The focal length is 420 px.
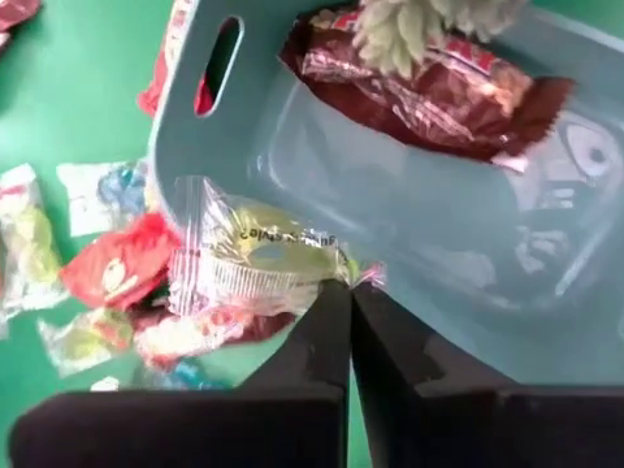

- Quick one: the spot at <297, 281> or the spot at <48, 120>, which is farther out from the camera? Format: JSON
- {"value": "spot at <48, 120>"}
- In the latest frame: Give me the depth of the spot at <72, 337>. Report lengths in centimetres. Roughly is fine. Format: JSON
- {"value_cm": 24}
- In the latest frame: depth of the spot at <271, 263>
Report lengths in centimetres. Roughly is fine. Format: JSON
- {"value_cm": 10}
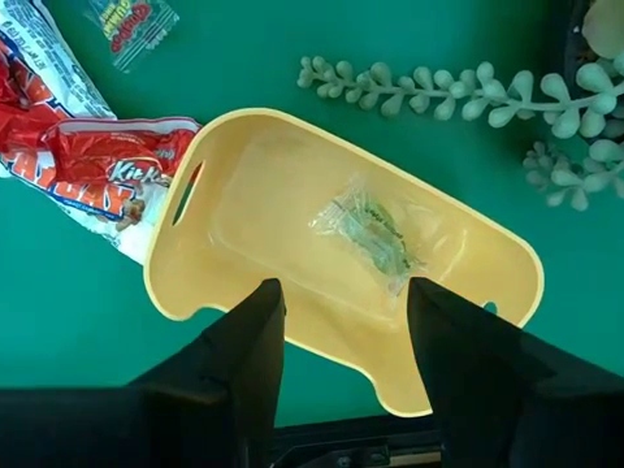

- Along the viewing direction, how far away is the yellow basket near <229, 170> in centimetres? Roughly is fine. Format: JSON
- {"value_cm": 21}
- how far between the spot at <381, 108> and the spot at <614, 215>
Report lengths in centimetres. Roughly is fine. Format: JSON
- {"value_cm": 13}
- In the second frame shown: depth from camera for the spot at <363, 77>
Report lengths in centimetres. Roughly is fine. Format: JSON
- {"value_cm": 19}
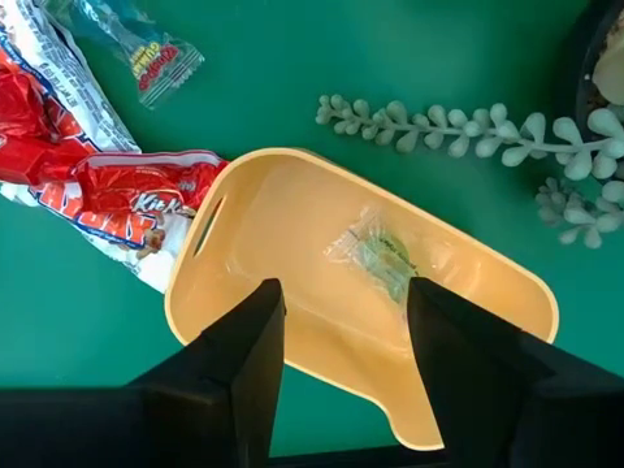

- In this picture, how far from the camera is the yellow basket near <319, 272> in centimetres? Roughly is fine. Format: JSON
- {"value_cm": 23}
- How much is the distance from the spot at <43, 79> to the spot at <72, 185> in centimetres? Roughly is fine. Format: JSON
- {"value_cm": 5}
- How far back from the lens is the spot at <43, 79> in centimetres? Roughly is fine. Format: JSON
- {"value_cm": 18}
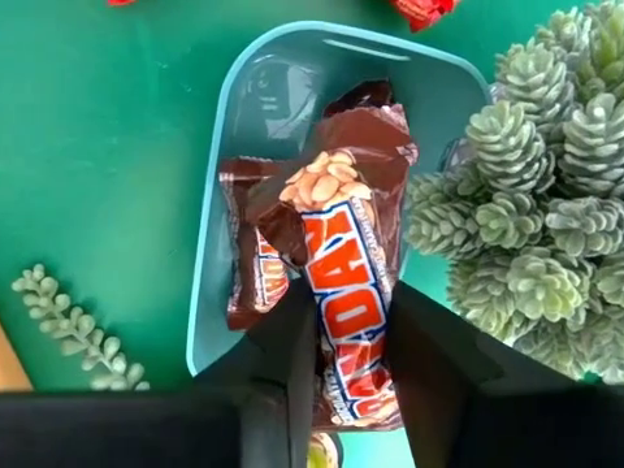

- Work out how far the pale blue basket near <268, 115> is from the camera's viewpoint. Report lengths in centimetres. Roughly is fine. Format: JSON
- {"value_cm": 19}
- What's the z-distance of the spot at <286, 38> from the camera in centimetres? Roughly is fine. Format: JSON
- {"value_cm": 17}
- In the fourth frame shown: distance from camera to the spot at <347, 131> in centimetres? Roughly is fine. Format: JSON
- {"value_cm": 10}
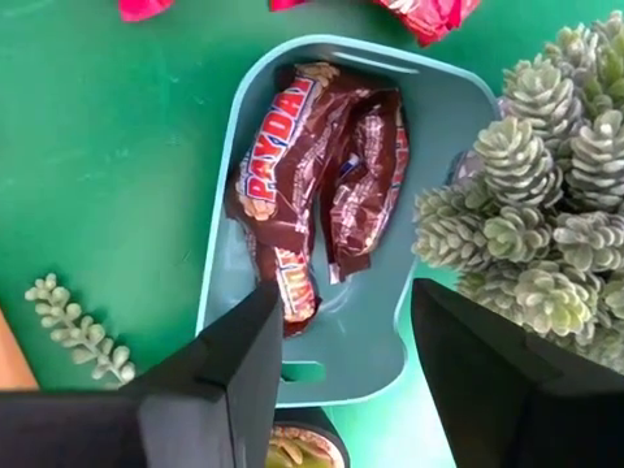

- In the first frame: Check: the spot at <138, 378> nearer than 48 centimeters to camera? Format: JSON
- {"value": true}
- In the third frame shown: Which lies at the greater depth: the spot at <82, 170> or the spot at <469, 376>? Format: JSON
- {"value": "spot at <82, 170>"}
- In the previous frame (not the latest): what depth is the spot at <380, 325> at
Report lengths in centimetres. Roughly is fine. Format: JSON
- {"value_cm": 9}
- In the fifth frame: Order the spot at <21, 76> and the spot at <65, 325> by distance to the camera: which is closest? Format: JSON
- {"value": "spot at <21, 76>"}
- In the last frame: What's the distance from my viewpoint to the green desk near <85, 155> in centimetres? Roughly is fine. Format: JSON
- {"value_cm": 18}
